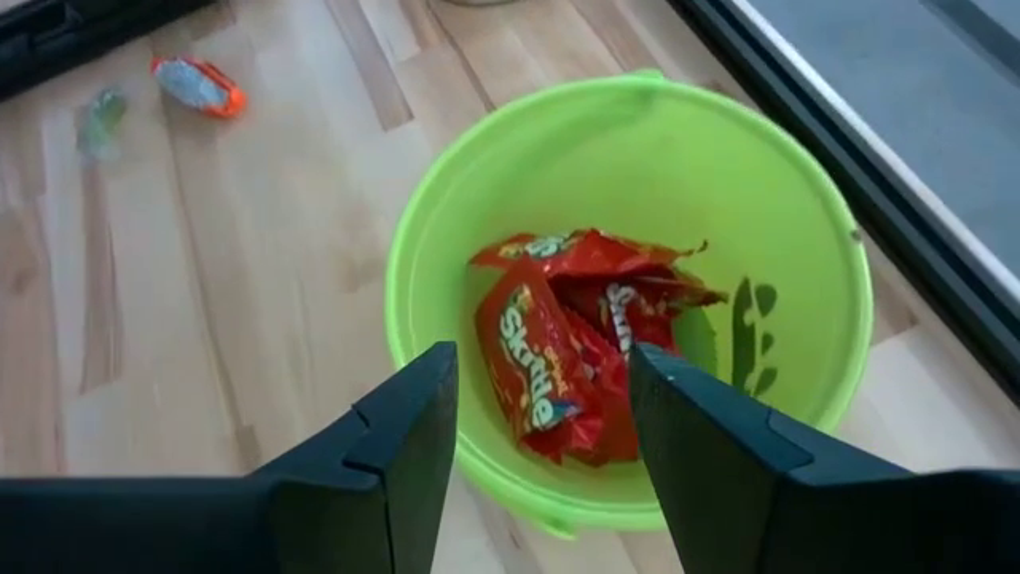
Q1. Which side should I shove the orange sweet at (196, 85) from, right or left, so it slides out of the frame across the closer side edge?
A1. right

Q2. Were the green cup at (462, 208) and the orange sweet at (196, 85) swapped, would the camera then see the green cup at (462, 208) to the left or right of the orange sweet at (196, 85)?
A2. left

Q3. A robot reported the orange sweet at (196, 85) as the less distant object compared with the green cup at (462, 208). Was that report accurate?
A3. no

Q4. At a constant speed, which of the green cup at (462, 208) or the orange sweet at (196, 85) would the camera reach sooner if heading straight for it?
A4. the green cup

